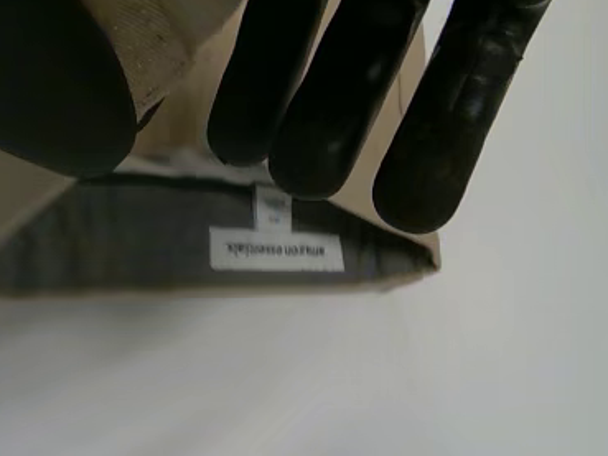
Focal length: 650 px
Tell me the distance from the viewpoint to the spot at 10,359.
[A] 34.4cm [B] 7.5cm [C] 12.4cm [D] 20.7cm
[D] 20.7cm
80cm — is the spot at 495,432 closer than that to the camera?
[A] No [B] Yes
[B] Yes
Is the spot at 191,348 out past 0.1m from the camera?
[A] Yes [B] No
[A] Yes
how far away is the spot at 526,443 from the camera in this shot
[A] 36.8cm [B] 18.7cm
[A] 36.8cm
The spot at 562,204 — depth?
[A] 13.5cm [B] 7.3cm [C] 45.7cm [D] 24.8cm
[C] 45.7cm
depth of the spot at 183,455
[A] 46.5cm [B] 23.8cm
[B] 23.8cm
